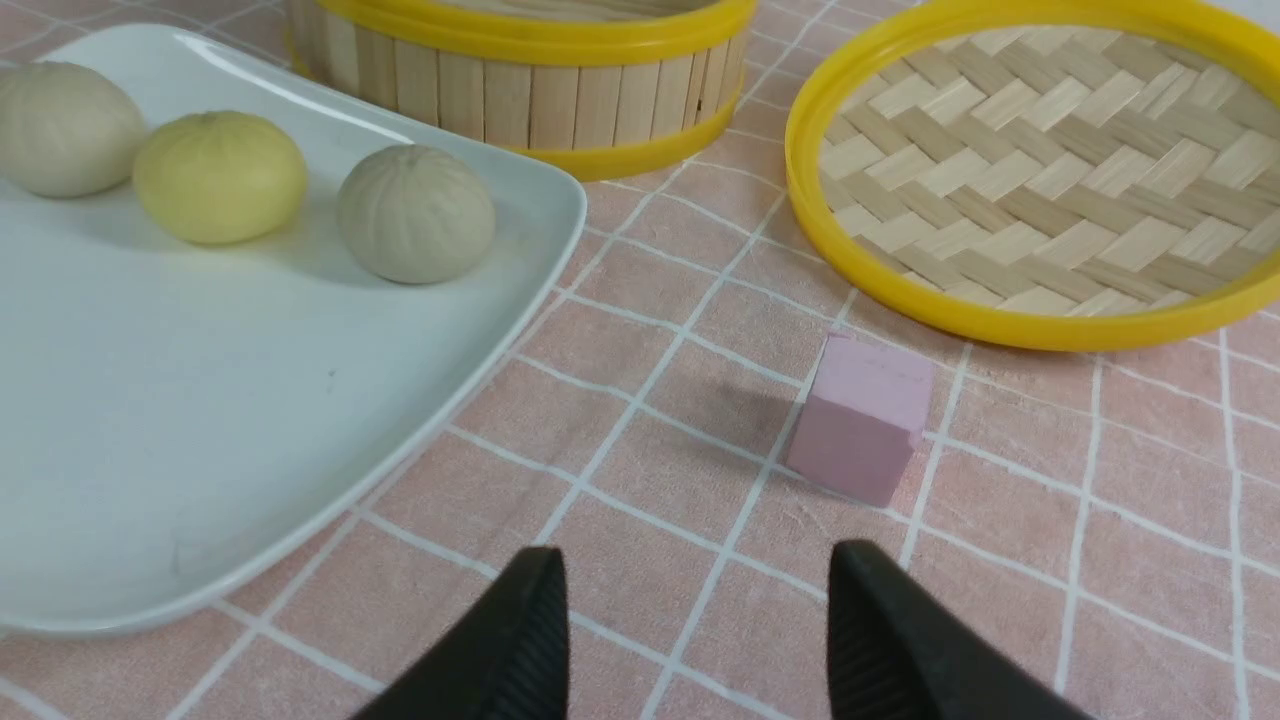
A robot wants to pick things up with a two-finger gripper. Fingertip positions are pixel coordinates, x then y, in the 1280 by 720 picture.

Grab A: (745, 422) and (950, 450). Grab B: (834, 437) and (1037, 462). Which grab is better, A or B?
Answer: A

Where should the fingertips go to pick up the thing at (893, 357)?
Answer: [[765, 406], [937, 466]]

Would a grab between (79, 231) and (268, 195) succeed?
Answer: No

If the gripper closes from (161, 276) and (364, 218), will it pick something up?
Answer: No

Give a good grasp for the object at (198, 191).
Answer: [[123, 234], [314, 175]]

